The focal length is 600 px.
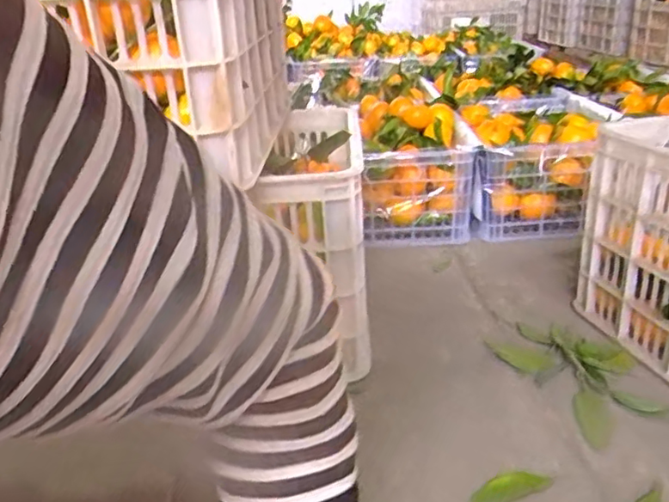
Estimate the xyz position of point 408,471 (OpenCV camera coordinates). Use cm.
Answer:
(7.3, 22.0, 59.8)

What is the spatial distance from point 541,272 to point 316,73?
1.278 m

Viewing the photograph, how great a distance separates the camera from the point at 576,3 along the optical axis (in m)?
2.136

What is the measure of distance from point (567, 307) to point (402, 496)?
40.1cm

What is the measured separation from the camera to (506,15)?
2.637 m

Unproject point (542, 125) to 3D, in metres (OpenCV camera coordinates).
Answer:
(0.391, -0.236, 1.127)

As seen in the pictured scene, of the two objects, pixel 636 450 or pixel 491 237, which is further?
pixel 491 237

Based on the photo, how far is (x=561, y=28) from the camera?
231.3cm

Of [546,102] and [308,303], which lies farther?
[546,102]

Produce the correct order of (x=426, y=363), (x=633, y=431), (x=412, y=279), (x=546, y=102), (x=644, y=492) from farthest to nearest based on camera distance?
1. (x=546, y=102)
2. (x=412, y=279)
3. (x=426, y=363)
4. (x=633, y=431)
5. (x=644, y=492)

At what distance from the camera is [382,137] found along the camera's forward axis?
3.426 feet

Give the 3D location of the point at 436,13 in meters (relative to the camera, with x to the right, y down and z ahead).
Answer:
(0.465, -1.084, 2.731)

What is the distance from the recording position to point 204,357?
249 millimetres

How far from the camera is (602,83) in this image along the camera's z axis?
4.561ft

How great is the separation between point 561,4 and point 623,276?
1.828m

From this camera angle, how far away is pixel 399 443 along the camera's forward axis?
2.098 feet

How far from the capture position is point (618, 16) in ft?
6.415

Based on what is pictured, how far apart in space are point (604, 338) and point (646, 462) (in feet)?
0.644

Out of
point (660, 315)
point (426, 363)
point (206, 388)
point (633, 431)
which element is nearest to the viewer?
point (206, 388)

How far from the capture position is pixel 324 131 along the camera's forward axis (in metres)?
0.915

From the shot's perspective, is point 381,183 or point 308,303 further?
point 381,183

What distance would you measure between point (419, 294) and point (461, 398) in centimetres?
24.7

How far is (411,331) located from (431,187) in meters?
0.291
